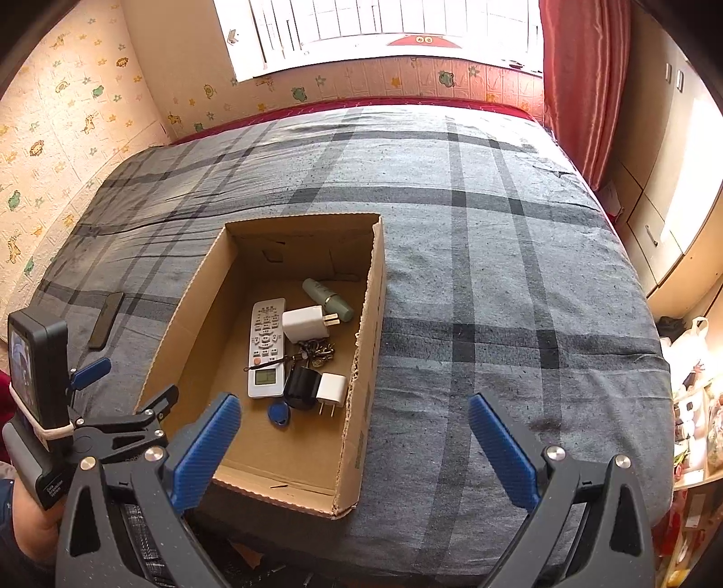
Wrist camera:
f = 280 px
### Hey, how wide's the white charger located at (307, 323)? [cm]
About 4.0 centimetres.

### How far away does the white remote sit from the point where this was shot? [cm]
About 33.7 centimetres.

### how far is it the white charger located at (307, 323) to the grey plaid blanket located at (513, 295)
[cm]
About 27.4 centimetres.

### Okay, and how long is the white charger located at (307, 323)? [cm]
About 6.8 centimetres.

